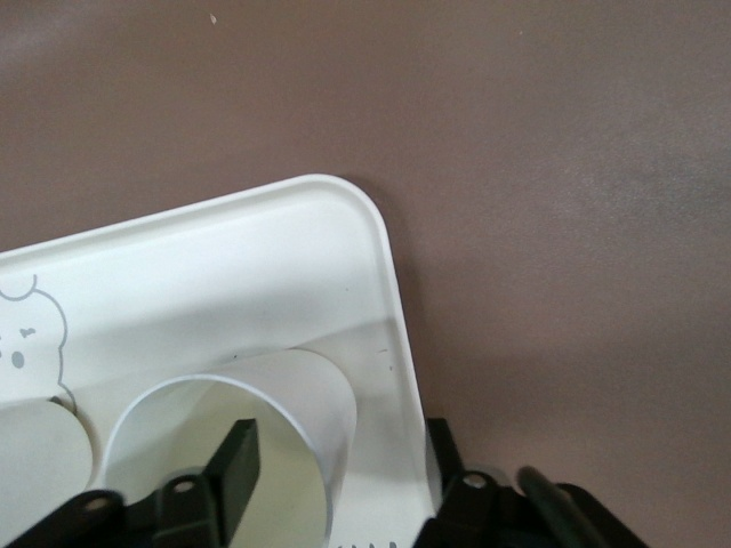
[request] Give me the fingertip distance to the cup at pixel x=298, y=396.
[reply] 3.1 centimetres
